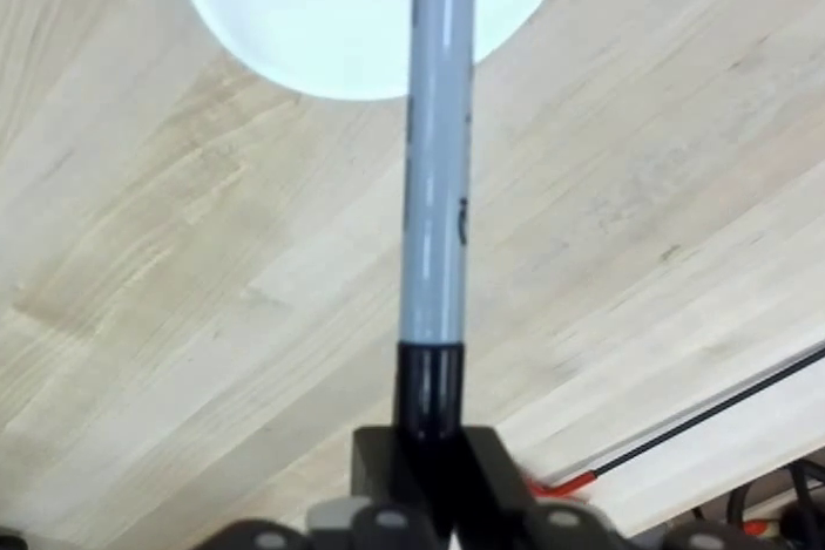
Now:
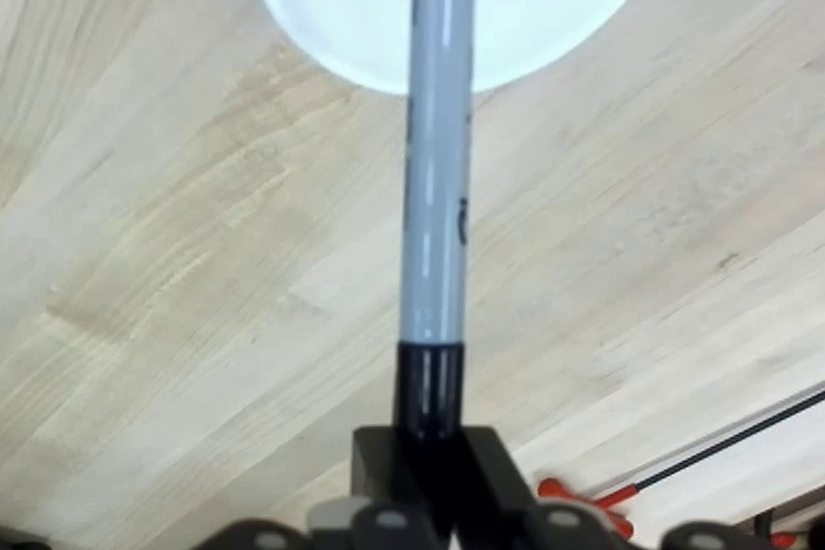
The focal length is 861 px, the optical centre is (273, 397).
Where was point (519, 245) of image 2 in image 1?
[470, 239]
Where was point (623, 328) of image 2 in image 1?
[574, 319]
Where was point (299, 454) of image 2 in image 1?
[267, 445]
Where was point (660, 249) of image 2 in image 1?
[605, 241]
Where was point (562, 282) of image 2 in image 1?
[513, 274]
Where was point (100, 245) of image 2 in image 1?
[63, 243]
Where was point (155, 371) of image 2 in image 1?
[122, 365]
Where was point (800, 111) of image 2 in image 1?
[731, 109]
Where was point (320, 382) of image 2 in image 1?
[284, 374]
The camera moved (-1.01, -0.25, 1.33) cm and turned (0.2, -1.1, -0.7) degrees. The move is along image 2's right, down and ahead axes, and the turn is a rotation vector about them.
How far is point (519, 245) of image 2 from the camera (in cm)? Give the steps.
In image 1: (470, 239)
Lens distortion: small
With the camera's turn undone = (470, 239) rotated by (-0.2, 1.1, 0.7) degrees = (489, 244)
Disparity in x = 489 − 519 = -30 px
Pixels from centre = 489 − 273 = 216 px
Depth = (focal length × move right − pixels from centre × move ahead) ÷ disparity = (861 × (-1.01) − 216 × 1.33) ÷ (-30) = (-869.61 − 287.28) ÷ (-30) = -1156.89 ÷ (-30) = 38.6 cm
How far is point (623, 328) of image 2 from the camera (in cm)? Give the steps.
In image 1: (574, 319)
Lens distortion: small
With the camera's turn undone = (574, 319) rotated by (-0.2, 1.1, 0.7) degrees = (594, 325)
Disparity in x = 594 − 623 = -29 px
Pixels from centre = 594 − 273 = 321 px
Depth = (focal length × move right − pixels from centre × move ahead) ÷ disparity = (861 × (-1.01) − 321 × 1.33) ÷ (-29) = (-869.61 − 426.93) ÷ (-29) = -1296.54 ÷ (-29) = 44.7 cm
